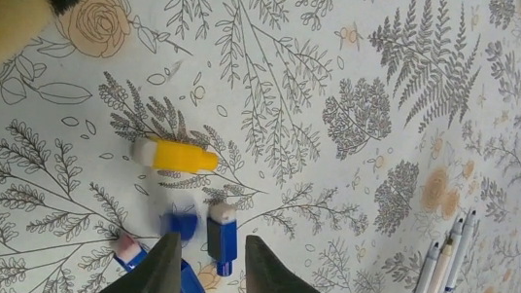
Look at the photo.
<question>how far ahead along the gripper direction is the blue pen cap near column 192, row 291
[cm] Round it. Answer in JSON.</question>
<answer>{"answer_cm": 2}</answer>
<question>distance from fingertips to the thin white pen near column 472, row 221 in cm? Round it. Answer in JSON.</question>
<answer>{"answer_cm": 37}</answer>
<question>Does the blue pen cap near column 192, row 291 appear on the right-hand side relative to the gripper? Answer in JSON.</question>
<answer>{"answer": false}</answer>
